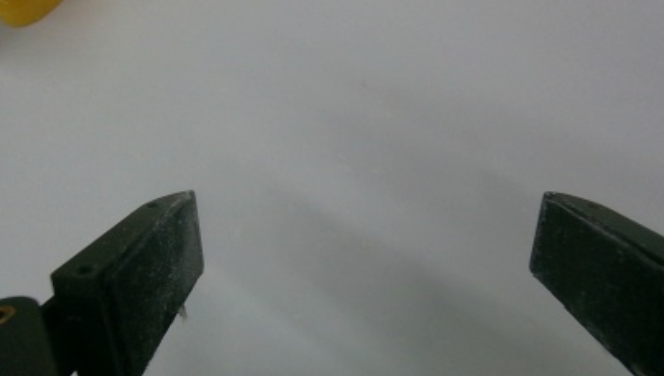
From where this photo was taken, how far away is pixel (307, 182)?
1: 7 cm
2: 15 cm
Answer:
2: 15 cm
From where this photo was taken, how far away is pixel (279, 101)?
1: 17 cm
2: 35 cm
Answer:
1: 17 cm
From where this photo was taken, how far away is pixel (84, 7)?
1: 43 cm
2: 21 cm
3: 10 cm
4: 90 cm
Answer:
2: 21 cm
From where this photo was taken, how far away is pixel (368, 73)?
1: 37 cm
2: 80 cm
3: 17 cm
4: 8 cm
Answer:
3: 17 cm
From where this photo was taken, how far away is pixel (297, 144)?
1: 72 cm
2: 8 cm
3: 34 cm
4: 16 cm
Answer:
4: 16 cm
